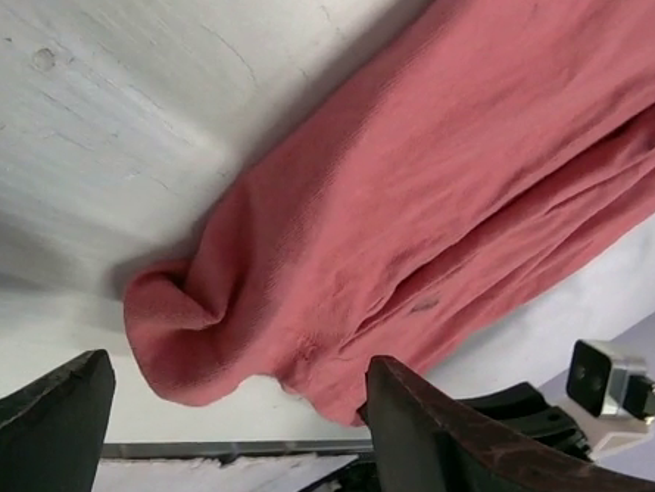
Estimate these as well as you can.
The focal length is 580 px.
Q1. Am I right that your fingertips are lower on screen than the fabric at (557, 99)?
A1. yes

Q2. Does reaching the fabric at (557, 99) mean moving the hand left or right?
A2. right

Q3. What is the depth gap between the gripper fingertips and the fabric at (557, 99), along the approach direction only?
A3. 78 mm

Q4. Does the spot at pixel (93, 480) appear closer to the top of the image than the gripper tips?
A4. no

